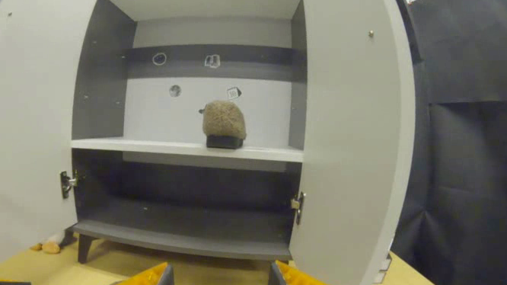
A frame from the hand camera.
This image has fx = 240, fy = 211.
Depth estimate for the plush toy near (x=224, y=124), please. 37.4 cm
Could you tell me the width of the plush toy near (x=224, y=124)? 6.7 cm
